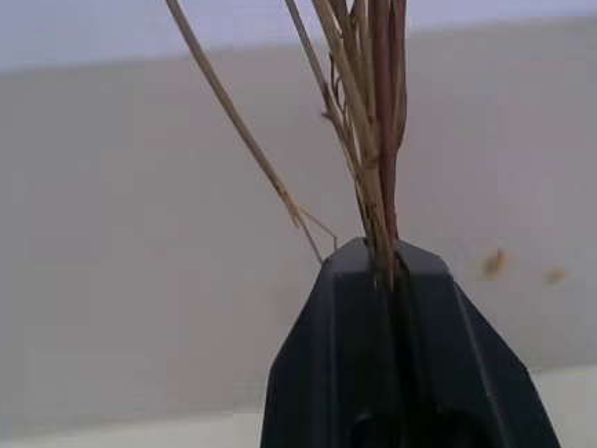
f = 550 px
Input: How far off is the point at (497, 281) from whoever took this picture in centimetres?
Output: 34.6
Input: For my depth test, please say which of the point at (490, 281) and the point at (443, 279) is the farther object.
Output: point at (490, 281)
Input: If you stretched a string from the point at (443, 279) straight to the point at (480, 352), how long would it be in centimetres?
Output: 1.3
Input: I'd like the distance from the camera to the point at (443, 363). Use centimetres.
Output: 6.6
